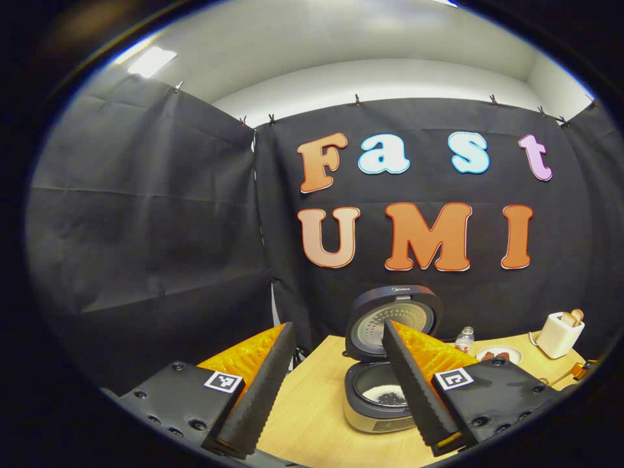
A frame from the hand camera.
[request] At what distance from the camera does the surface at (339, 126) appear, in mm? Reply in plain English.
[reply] The surface at (339, 126) lies at roughly 943 millimetres from the camera.
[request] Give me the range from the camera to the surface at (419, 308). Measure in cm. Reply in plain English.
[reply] The distance between the lens and the surface at (419, 308) is 37.6 centimetres.
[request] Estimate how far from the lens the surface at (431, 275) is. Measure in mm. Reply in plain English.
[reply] From the viewpoint of this photo, the surface at (431, 275) is 738 millimetres away.
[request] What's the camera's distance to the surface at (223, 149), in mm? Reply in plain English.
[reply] The camera is separated from the surface at (223, 149) by 936 millimetres.
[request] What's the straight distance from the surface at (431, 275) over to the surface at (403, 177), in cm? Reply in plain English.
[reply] The surface at (431, 275) and the surface at (403, 177) are 48.8 centimetres apart.
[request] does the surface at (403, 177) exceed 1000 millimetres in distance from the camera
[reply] No.
